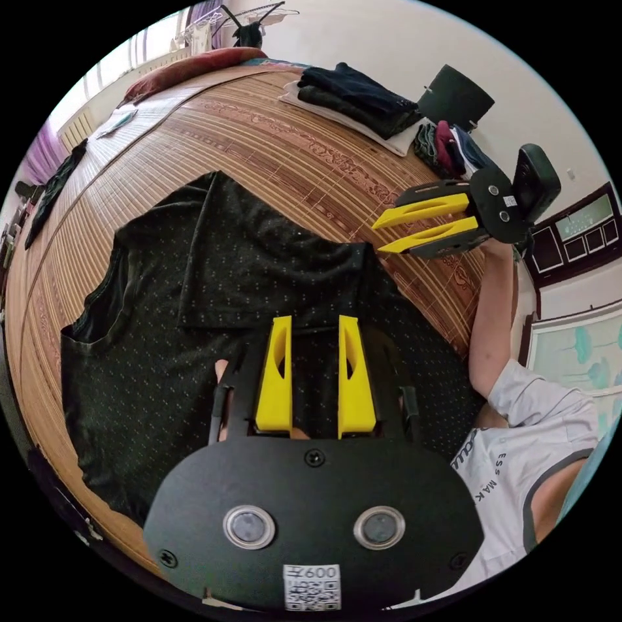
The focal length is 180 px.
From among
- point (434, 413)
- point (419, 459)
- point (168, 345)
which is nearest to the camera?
point (419, 459)

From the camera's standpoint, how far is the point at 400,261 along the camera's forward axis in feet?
0.88

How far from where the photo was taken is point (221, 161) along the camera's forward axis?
0.800 ft

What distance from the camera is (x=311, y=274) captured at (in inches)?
8.58

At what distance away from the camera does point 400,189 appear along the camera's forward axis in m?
0.27

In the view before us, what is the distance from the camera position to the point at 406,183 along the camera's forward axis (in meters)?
0.27

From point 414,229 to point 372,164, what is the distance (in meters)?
0.14

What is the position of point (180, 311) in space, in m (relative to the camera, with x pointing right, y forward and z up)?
(-0.163, 0.196, 0.001)

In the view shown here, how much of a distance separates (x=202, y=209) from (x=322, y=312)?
0.708 feet

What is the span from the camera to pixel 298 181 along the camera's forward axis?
0.26m

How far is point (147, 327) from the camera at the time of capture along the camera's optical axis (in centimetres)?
18.6

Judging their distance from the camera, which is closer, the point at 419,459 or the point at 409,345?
the point at 419,459

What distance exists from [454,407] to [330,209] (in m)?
0.42

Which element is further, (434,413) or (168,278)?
(434,413)

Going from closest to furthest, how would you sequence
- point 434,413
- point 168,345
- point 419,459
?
point 419,459
point 168,345
point 434,413

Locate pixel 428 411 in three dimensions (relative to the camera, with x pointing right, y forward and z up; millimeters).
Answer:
(203, 248, -170)

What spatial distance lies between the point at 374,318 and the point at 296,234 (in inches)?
5.99

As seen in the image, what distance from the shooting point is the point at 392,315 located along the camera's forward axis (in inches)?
9.98

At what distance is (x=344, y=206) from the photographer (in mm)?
259

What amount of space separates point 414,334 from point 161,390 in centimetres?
37.2

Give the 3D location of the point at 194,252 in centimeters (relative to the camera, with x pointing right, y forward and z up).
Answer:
(-15.2, 20.7, 7.7)

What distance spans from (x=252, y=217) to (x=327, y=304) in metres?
0.15

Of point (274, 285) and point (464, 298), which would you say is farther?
point (464, 298)
